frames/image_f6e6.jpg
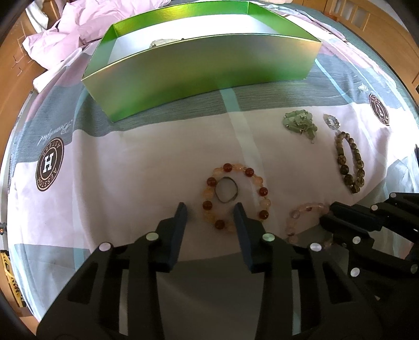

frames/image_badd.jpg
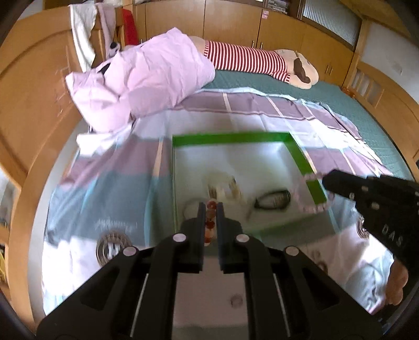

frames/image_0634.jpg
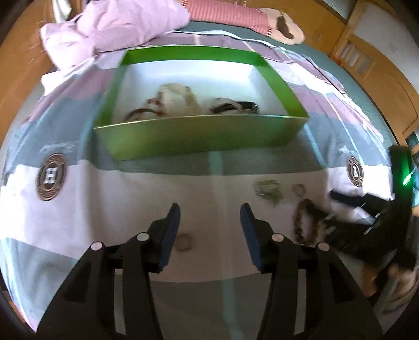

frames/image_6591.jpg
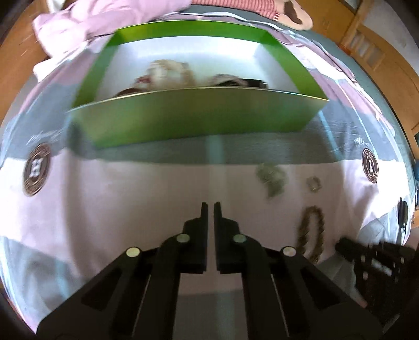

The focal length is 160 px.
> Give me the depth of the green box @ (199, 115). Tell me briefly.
14.6 cm, roughly.
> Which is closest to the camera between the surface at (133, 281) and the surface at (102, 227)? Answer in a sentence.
The surface at (133, 281) is closer to the camera.
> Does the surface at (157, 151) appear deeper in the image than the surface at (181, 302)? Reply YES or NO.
YES
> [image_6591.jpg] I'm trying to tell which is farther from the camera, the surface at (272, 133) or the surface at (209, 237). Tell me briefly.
Looks like the surface at (272, 133).
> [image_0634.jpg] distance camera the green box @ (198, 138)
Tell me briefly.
19.1 cm.
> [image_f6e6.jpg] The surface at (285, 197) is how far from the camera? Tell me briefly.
Approximately 12.9 cm.
